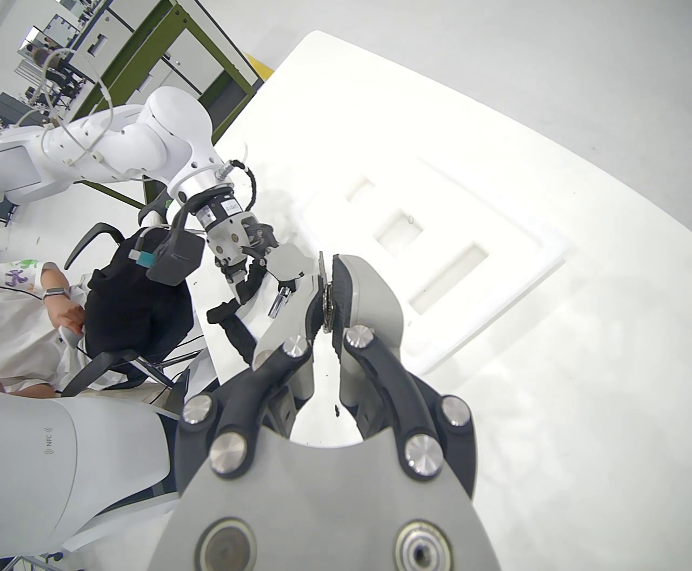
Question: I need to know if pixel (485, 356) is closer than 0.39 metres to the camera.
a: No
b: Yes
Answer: b

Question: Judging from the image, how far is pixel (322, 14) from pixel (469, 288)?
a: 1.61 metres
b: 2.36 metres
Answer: b

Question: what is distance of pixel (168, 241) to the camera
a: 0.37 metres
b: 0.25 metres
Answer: b

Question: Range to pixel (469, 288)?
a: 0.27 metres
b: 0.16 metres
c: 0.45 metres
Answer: a

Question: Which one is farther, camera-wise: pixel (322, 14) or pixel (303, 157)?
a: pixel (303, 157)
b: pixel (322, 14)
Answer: b

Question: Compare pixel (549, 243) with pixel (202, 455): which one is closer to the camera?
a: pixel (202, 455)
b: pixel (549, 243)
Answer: a

